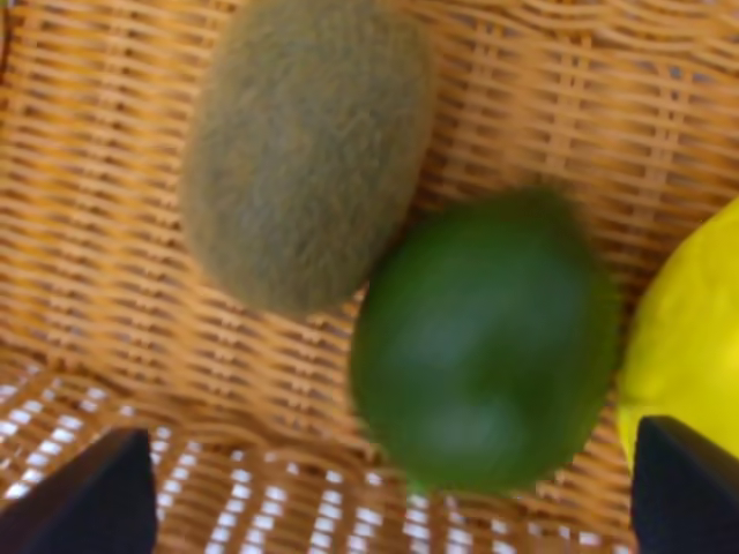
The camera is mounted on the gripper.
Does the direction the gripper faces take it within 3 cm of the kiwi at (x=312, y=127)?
no

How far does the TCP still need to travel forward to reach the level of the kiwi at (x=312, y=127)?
5.1 cm

